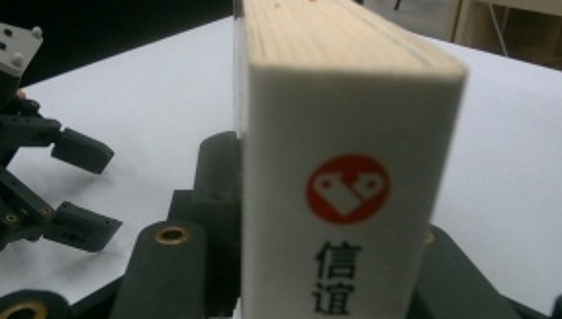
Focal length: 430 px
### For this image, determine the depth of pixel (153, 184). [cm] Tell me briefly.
It's 31.0 cm away.

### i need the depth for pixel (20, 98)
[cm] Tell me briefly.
Roughly 26.9 cm from the viewpoint.

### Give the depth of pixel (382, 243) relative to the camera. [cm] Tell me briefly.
Around 5.0 cm.

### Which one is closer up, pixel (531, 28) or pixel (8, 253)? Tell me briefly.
Should be pixel (8, 253).

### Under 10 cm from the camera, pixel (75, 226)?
No.

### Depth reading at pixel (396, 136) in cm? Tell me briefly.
Roughly 4.2 cm.

